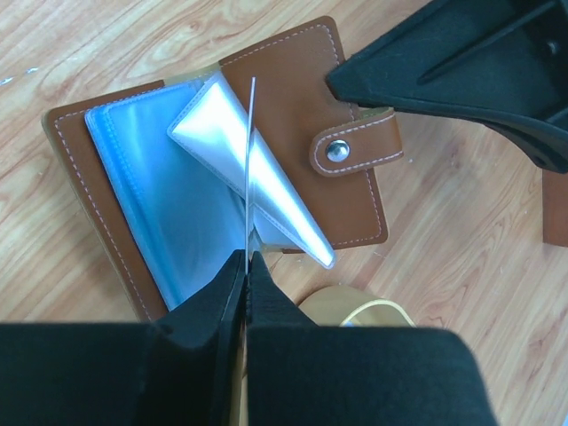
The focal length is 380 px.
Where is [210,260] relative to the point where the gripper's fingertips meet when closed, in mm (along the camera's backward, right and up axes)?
(-21, -18, -2)

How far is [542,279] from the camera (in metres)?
0.43

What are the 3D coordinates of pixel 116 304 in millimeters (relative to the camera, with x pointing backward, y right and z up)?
(-179, -81, -44)

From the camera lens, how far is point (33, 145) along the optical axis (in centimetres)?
15.2

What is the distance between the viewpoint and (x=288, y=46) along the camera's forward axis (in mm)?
163

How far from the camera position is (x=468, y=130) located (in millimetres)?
321

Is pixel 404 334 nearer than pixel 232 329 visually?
Yes

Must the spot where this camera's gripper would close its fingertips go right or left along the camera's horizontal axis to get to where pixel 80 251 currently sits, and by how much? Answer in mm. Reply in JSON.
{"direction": "left", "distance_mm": 78}

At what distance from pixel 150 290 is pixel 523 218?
0.37 metres

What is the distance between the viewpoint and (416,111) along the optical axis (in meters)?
0.17

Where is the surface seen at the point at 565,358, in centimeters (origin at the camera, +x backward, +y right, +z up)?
(-49.2, 34.9, -18.0)

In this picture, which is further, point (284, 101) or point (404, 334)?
point (284, 101)

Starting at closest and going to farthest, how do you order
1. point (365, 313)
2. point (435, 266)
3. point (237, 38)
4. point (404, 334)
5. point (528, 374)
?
point (404, 334)
point (237, 38)
point (365, 313)
point (435, 266)
point (528, 374)

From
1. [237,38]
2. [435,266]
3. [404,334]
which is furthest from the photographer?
[435,266]

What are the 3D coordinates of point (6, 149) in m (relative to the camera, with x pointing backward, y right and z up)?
(-0.147, -0.112, 0.026)

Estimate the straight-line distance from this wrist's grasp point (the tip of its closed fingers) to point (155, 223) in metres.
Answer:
0.04

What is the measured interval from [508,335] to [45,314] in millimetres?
422

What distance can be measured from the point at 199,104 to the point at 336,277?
0.15m

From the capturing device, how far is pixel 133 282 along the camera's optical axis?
15.6cm

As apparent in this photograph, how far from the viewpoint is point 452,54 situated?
0.15 m

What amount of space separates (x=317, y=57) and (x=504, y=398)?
426 millimetres

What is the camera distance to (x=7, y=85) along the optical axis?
0.475 ft

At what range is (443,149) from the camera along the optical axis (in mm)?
306

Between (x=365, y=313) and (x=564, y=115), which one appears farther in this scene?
(x=365, y=313)

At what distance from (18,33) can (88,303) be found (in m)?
0.12

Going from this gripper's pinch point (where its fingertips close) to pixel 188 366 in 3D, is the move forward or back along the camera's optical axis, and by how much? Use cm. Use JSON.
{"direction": "back", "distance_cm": 10.5}

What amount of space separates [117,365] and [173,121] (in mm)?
135
